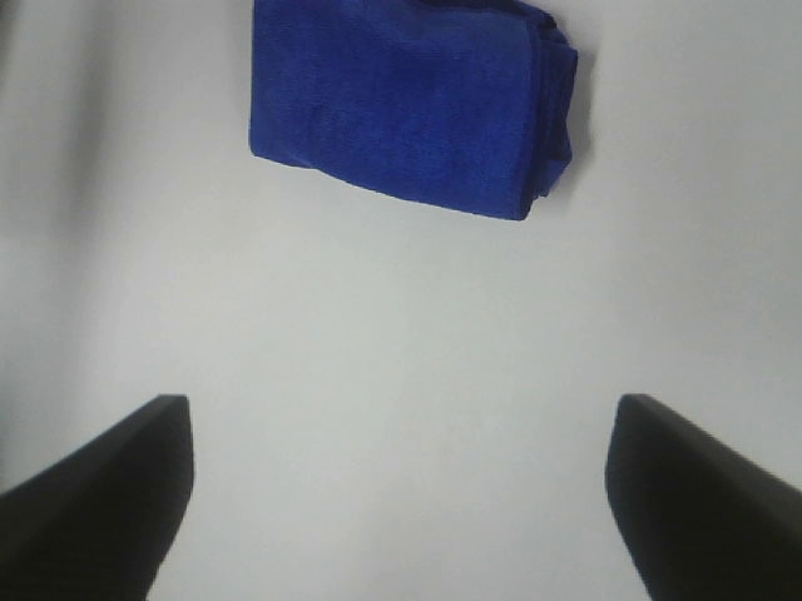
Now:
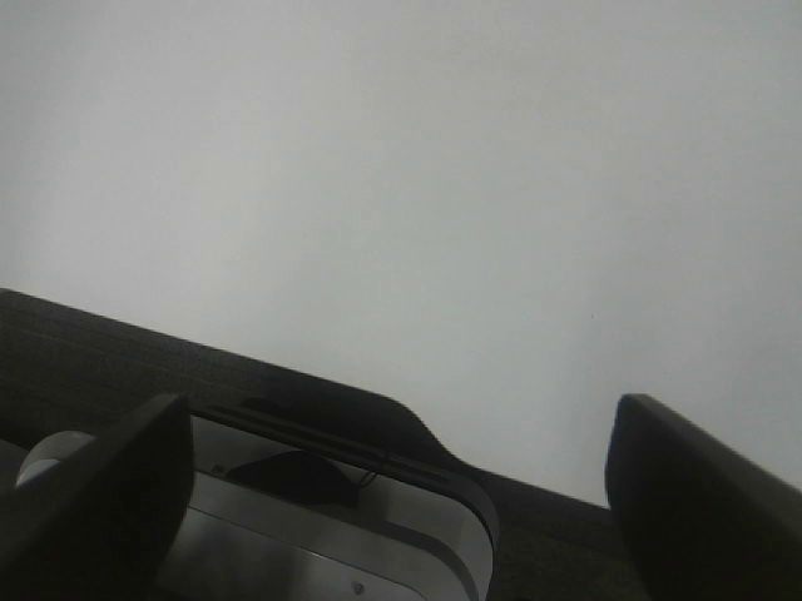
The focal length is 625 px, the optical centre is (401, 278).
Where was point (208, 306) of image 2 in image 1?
out of view
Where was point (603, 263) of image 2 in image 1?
out of view
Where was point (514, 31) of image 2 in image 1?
[604, 408]
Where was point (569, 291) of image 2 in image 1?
out of view
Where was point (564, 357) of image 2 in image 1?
out of view
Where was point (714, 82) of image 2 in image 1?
out of view
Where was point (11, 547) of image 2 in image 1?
on the gripper
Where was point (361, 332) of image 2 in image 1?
out of view
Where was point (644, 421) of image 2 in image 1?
on the gripper
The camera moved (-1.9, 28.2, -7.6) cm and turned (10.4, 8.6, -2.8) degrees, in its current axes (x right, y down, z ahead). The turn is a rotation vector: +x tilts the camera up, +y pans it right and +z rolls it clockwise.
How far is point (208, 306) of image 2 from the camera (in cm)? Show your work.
Match in image 1: out of view, so can't triangulate
Estimated depth ≈ 42.2 cm
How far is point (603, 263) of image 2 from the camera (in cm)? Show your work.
Match in image 1: out of view, so can't triangulate
Estimated depth ≈ 36.6 cm
